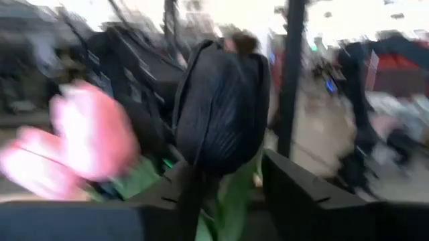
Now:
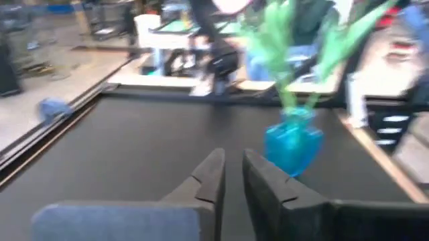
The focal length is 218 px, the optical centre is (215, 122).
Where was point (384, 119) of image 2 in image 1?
hidden
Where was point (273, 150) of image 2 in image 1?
out of view
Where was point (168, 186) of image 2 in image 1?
out of view
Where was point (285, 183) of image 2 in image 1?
on the gripper
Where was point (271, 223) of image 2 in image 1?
on the gripper
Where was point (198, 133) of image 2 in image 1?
out of view
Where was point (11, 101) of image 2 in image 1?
out of view
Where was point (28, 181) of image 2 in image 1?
out of view
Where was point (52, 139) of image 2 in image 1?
out of view
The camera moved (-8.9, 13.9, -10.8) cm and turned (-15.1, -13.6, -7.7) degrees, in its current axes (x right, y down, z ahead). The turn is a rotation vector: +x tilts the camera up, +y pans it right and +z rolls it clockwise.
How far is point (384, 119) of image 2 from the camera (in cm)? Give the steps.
In image 1: hidden, so can't triangulate
Depth: about 65.2 cm
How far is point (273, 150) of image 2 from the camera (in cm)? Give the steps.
In image 1: out of view, so can't triangulate
Depth: about 37.1 cm
